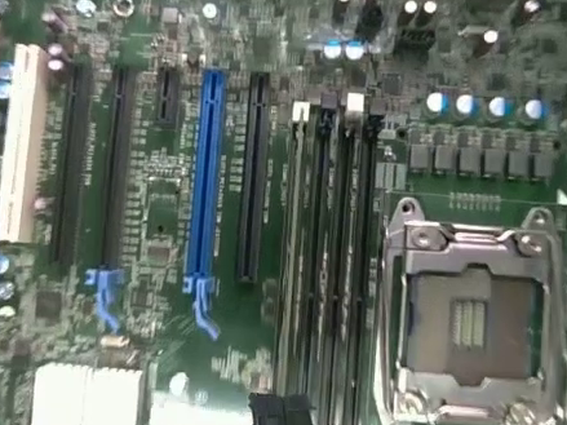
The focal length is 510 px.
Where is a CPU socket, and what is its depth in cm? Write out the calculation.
Location: (470, 353)
Opposite edges: (376, 319), (562, 331)
Apparent size = sqrt((562 - 376)^2 + (331 - 319)^2) = 186 px
Physical size: about 7.7 cm
Distance from the camera = focal length * physical size / apparent size = 510 * 7.7 / 186 = 21.1 cm
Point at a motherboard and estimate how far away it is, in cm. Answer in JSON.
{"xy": [306, 190], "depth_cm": 22.1}
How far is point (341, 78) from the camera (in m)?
0.225
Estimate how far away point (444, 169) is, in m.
0.215
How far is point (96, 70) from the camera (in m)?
0.231
